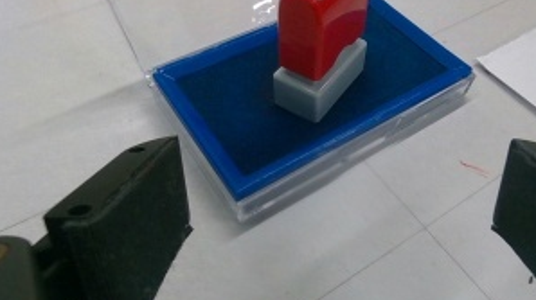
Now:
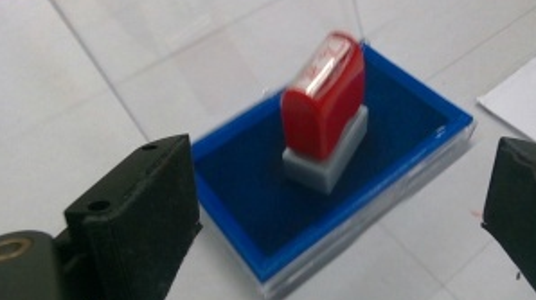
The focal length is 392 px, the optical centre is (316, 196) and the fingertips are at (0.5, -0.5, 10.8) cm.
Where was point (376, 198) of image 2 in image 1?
[366, 133]
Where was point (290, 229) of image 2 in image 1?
[273, 151]
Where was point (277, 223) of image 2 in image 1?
[260, 144]
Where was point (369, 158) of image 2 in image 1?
[362, 95]
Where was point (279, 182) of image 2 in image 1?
[266, 106]
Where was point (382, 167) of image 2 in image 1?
[375, 105]
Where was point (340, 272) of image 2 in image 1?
[320, 204]
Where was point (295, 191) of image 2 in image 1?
[282, 116]
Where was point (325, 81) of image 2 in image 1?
out of view
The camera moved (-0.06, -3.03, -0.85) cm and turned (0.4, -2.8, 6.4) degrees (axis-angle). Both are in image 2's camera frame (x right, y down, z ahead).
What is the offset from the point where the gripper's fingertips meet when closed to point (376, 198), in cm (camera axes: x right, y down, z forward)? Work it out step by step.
In image 1: (366, 133)
Lens distortion: small
Without the rotation = (366, 133) rotated by (-0.4, 2.8, -6.4) degrees = (378, 129)
Disparity in y = 129 - 198 = -69 px
Pixels from centre = 129 - 196 = -67 px
Depth = (focal length * move down - pixels from centre * move ahead) / disparity = (392 * (-3.03) - (-67) * (-0.85)) / (-69) = (-1187.76 - 56.95) / (-69) = -1244.71 / (-69) = 18.0 cm
Right of the camera = (x - centre x) * depth / focal length = (376 - 316) * 18.0 / 392 = 2.8 cm
Down from the camera = (y - centre y) * depth / focal length = (198 - 196) * 18.0 / 392 = 0.1 cm
Offset = (right, down, depth) - fingertips = (2.8, 0.1, 18.0) - (0.5, -0.5, 10.8) = (2.3, 0.6, 7.2) cm
Is that point where the fingertips would close? no
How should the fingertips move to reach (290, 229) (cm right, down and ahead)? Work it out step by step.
In image 1: (273, 151)
Lens distortion: small
Without the rotation = (273, 151) rotated by (-0.4, 2.8, -6.4) degrees = (288, 158)
Disparity in y = 158 - 229 = -71 px
Pixels from centre = 158 - 196 = -38 px
Depth = (focal length * move down - pixels from centre * move ahead) / disparity = (392 * (-3.03) - (-38) * (-0.85)) / (-71) = (-1187.76 - 32.3) / (-71) = -1220.06 / (-71) = 17.2 cm
Right of the camera = (x - centre x) * depth / focal length = (290 - 316) * 17.2 / 392 = -1.1 cm
Down from the camera = (y - centre y) * depth / focal length = (229 - 196) * 17.2 / 392 = 1.4 cm
Offset = (right, down, depth) - fingertips = (-1.1, 1.4, 17.2) - (0.5, -0.5, 10.8) = (-1.6, 1.9, 6.4) cm
Is that point where the fingertips would close? no
